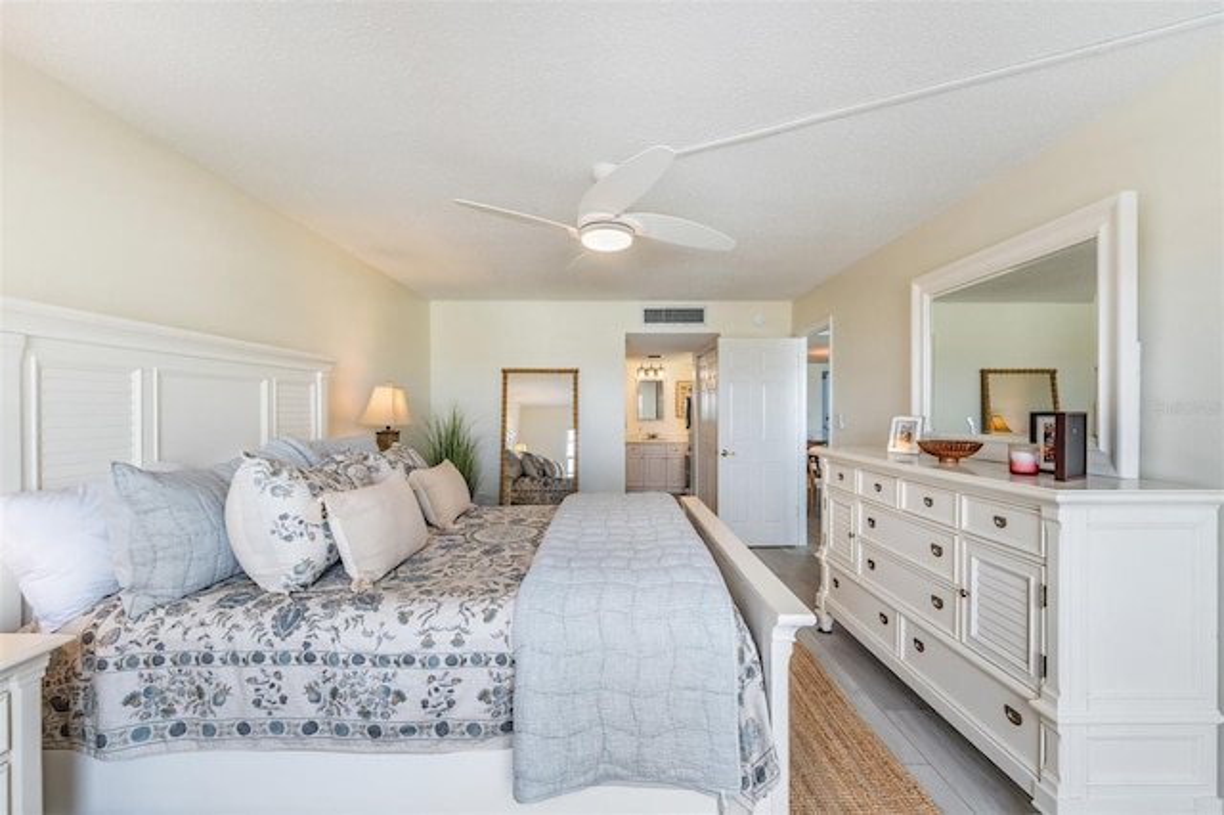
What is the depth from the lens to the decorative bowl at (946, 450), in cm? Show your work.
Edge pixels: (918, 444), (983, 446)
Actual span across the view ≈ 30.7 cm
Span in pixels = sqrt((983 - 918)^2 + (446 - 444)^2) = 65 px
Focal length ≈ 470 px
Depth = focal length * actual span / span in pixels = 470 * 30.7 / 65 = 222.0 cm
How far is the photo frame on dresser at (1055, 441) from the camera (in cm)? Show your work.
Edge pixels: (1058, 411), (1058, 480)
Actual span across the view ≈ 25.2 cm
Span in pixels = 480 - 411 = 69 px
Depth = focal length * actual span / span in pixels = 470 * 25.2 / 69 = 171.7 cm
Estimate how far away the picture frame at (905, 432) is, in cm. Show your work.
Edge pixels: (905, 415), (905, 454)
Actual span across the view ≈ 22.1 cm
Span in pixels = 454 - 415 = 39 px
Depth = focal length * actual span / span in pixels = 470 * 22.1 / 39 = 266.3 cm
